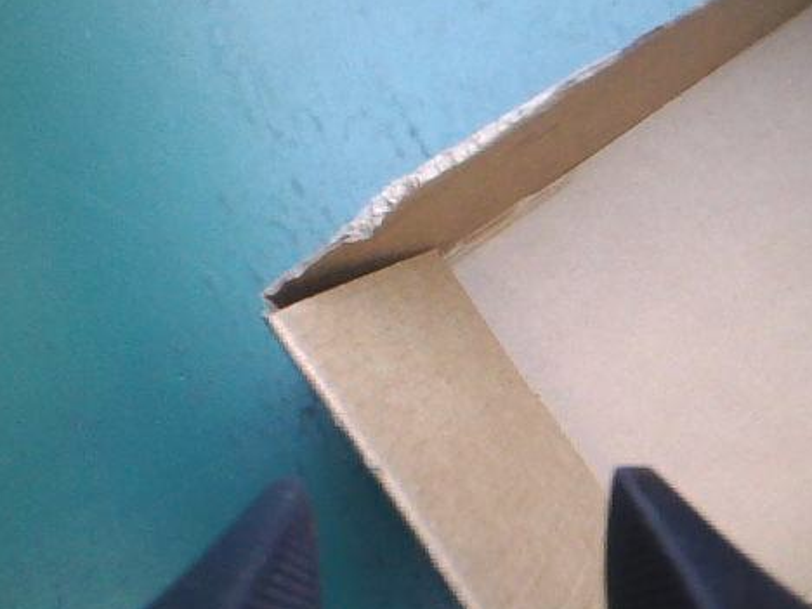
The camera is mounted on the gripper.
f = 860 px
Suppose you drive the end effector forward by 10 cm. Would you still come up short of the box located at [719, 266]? yes
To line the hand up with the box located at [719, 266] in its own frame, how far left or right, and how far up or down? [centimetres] right by 9.9, down by 2.5
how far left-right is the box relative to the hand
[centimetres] right by 9.9
